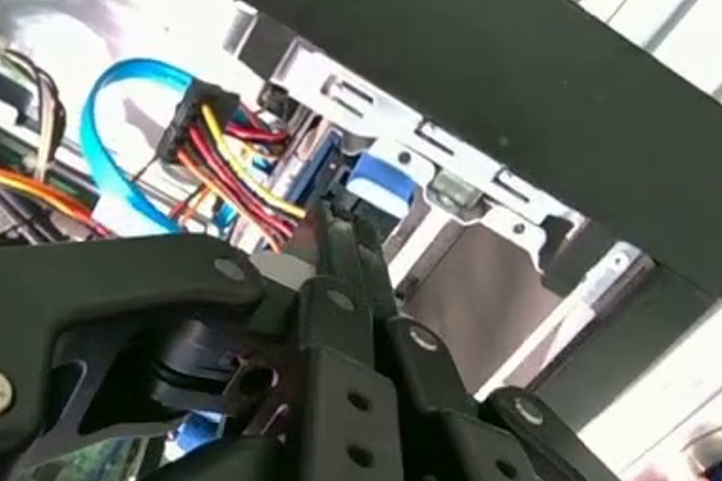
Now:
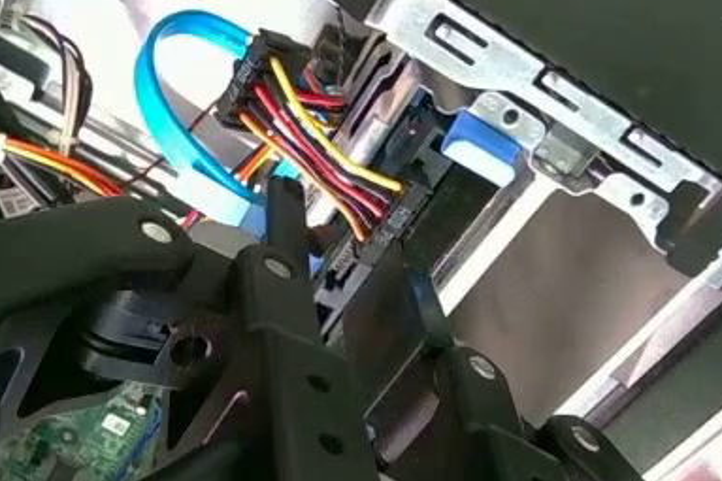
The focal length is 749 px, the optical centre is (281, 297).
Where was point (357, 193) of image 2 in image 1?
[278, 222]
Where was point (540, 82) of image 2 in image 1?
[420, 131]
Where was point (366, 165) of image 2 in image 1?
[288, 197]
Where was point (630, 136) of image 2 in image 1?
[501, 177]
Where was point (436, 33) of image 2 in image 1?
[329, 90]
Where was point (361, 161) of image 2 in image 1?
[282, 194]
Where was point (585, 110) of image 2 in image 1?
[460, 155]
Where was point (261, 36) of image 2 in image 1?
[193, 86]
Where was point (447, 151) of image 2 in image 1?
[350, 187]
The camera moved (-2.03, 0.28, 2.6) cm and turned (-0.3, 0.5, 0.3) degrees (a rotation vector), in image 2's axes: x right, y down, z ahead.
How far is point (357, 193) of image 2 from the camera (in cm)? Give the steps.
Same point in image 1: (278, 222)
Lens distortion: small
With the camera's turn undone = (278, 222) rotated by (0.3, -0.5, -0.3) degrees = (271, 218)
Parallax in x = 271 - 357 = -86 px
Pixels from centre = 271 - 281 = -10 px
Depth = (focal length * move right - pixels from centre * move ahead) / parallax = (749 * (-2.03) - (-10) * 2.6) / (-86) = (-1520.47 - (-26)) / (-86) = -1494.47 / (-86) = 17.4 cm
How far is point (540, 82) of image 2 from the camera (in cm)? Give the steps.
Same point in image 1: (420, 131)
Lens distortion: small
With the camera's turn undone = (420, 131) rotated by (0.3, -0.5, -0.3) degrees = (413, 126)
Parallax in x = 413 - 540 = -127 px
Pixels from centre = 413 - 281 = 132 px
Depth = (focal length * move right - pixels from centre * move ahead) / parallax = (749 * (-2.03) - 132 * 2.6) / (-127) = (-1520.47 - 343.2) / (-127) = -1863.67 / (-127) = 14.7 cm
